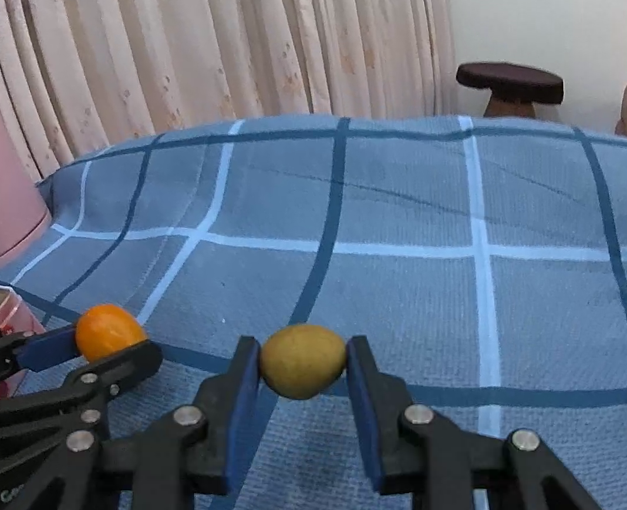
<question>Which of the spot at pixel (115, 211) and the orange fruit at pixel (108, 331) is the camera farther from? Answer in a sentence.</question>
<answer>The spot at pixel (115, 211) is the farther one.</answer>
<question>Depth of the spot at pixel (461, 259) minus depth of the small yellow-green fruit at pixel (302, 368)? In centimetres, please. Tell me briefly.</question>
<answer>10.7 cm more distance.</answer>
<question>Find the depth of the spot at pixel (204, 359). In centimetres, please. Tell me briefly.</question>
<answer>Looks like 18.7 cm.</answer>
